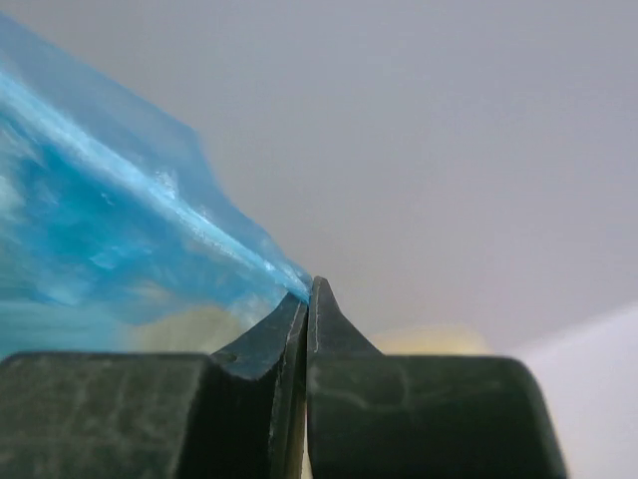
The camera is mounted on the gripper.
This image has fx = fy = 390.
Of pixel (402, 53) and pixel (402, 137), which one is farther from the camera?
Pixel (402, 137).
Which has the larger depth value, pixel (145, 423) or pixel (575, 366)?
Pixel (575, 366).
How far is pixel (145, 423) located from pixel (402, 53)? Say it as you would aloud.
Fourteen inches.
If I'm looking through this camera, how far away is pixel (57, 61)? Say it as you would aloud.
Sixteen inches.
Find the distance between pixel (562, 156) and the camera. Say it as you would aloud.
Fourteen inches.
